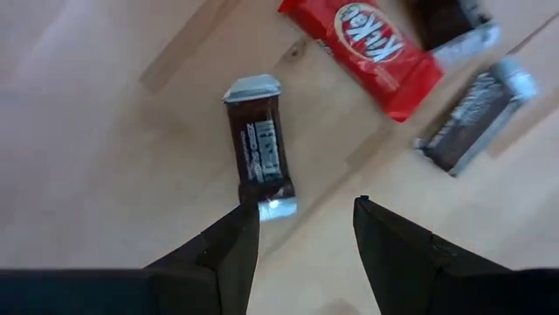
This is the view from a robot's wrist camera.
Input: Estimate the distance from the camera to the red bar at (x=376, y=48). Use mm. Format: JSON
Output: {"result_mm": 137}
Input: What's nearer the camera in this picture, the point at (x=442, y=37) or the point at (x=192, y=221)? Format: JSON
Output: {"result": "point at (x=442, y=37)"}
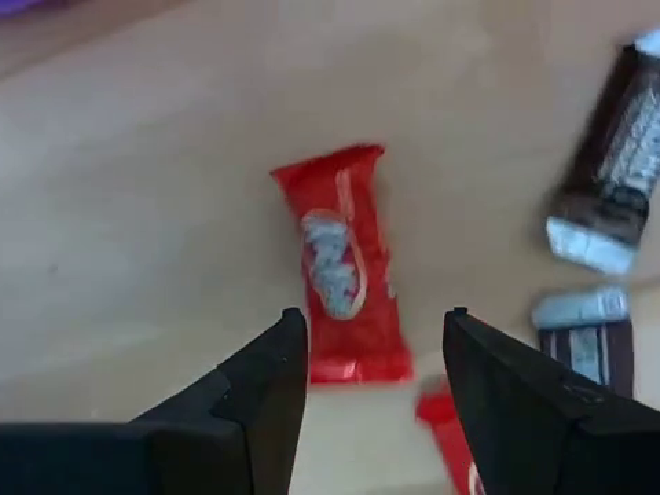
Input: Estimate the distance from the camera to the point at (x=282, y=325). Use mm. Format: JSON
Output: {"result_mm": 97}
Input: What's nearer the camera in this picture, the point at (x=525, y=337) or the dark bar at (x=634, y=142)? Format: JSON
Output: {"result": "dark bar at (x=634, y=142)"}
